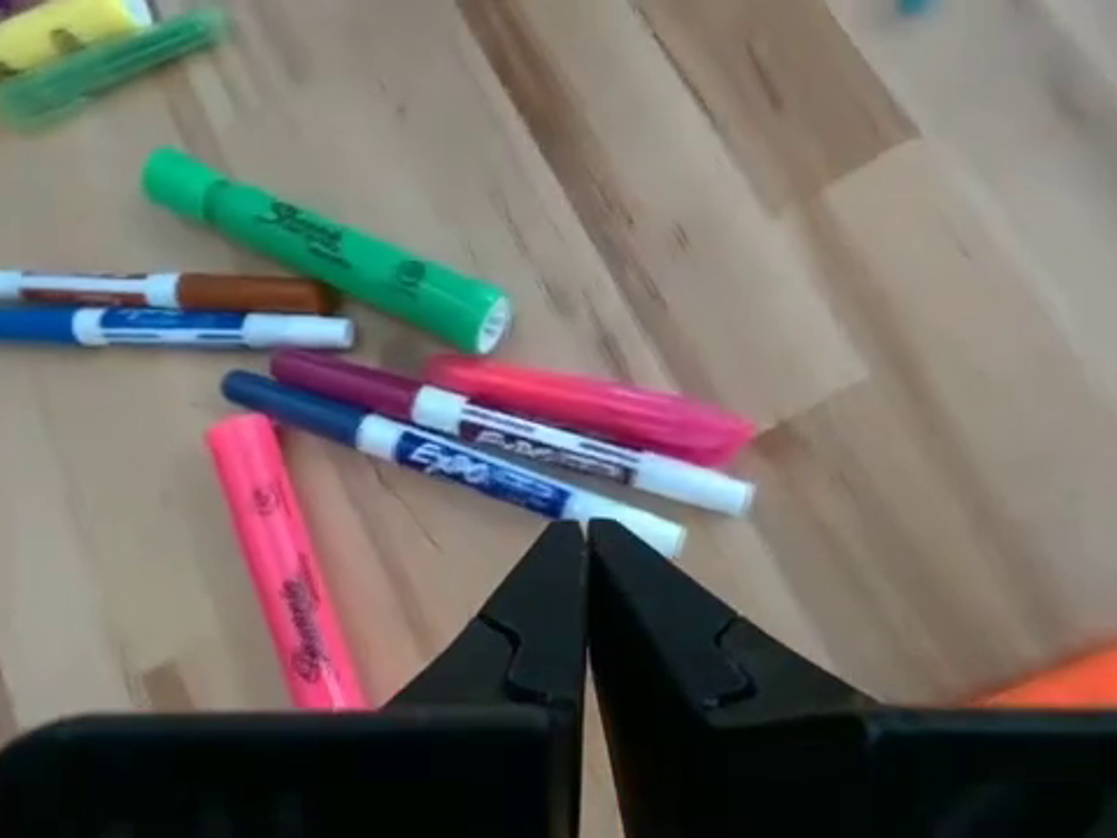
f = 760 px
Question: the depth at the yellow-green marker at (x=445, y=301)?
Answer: 201 millimeters

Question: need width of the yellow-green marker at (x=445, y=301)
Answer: 16 millimeters

